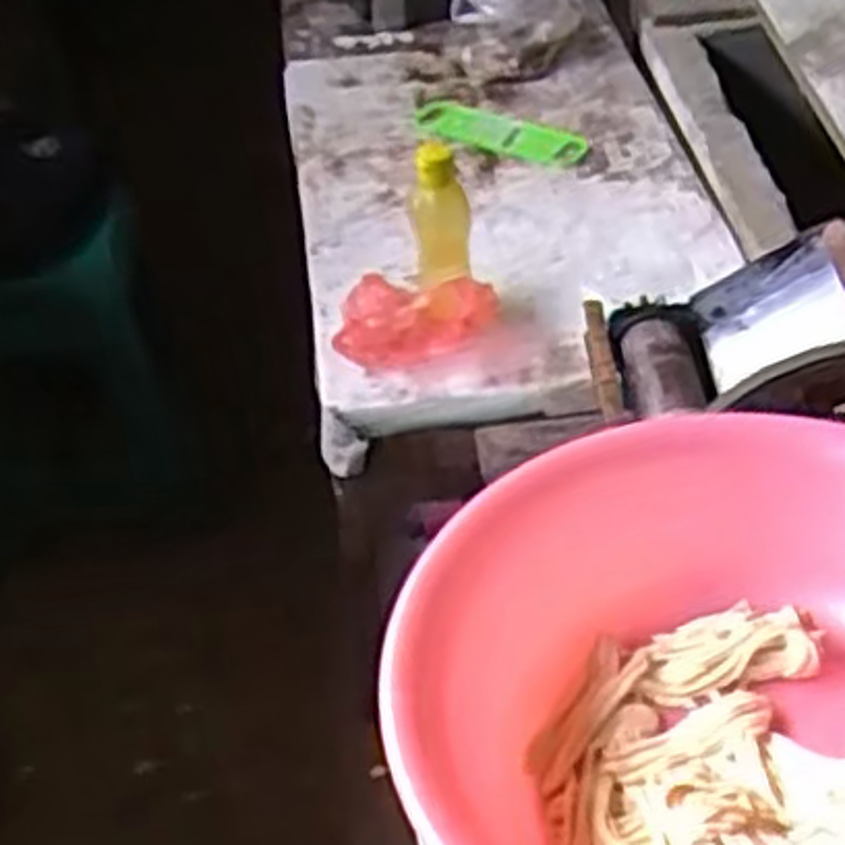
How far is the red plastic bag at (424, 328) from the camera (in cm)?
148.9
